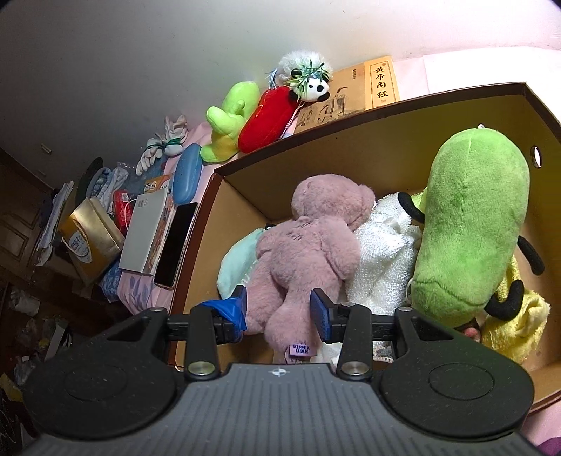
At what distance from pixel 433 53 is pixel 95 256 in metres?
0.94

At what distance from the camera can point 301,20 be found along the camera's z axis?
361mm

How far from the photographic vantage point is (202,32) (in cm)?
41.3

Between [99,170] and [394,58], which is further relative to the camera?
[99,170]

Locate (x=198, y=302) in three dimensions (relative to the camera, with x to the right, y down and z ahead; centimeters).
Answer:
(-7.4, 6.6, 22.1)

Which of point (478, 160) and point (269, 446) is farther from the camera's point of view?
point (478, 160)

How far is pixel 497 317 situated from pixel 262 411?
15.8cm

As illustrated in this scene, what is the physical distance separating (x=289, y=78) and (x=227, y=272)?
356 mm

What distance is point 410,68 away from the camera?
1.136 ft

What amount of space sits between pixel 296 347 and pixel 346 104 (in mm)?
357

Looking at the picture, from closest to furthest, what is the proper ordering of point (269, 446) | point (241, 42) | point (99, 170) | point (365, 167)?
point (269, 446), point (365, 167), point (241, 42), point (99, 170)

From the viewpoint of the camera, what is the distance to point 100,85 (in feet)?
1.87

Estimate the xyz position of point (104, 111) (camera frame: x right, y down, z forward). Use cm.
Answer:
(-60.0, -39.9, 67.5)

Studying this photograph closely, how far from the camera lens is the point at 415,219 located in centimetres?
17.6

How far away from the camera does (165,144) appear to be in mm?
662

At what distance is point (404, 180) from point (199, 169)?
414mm

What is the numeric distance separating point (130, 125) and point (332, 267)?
85.6 centimetres

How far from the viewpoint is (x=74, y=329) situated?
145.3cm

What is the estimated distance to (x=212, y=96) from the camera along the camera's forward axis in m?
0.57

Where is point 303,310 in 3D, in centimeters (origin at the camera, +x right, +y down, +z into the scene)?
(1.5, 5.4, 16.5)

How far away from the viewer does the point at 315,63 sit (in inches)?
15.52

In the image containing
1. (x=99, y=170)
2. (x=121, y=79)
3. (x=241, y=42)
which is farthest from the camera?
(x=99, y=170)

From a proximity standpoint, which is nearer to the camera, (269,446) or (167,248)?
(269,446)
